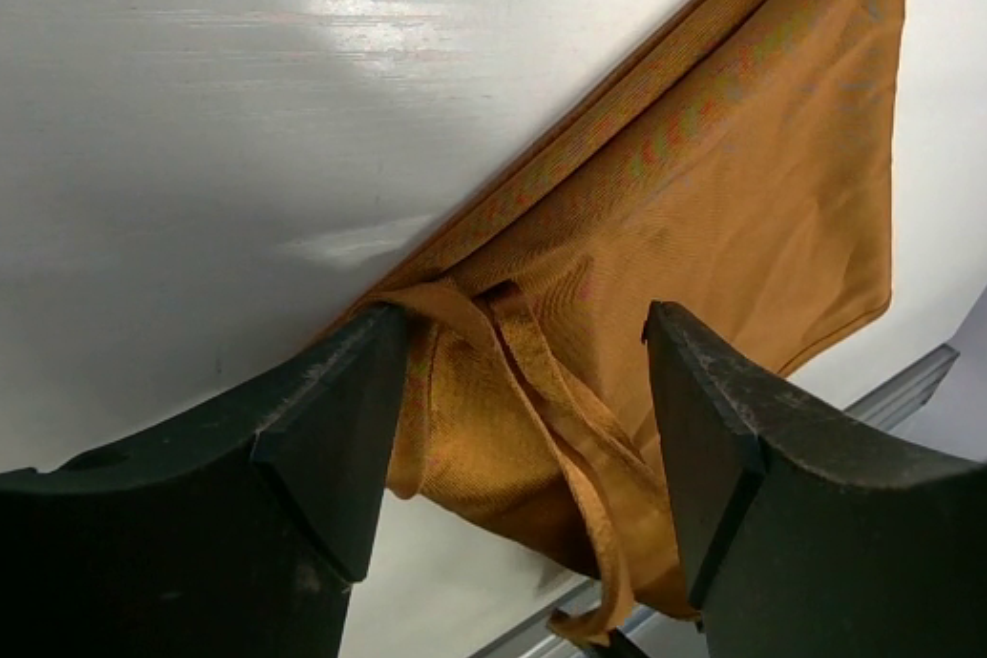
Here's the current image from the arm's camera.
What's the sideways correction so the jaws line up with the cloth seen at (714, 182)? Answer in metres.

Something like 0.051m to the right.

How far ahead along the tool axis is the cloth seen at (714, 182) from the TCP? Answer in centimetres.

Approximately 5.8cm.

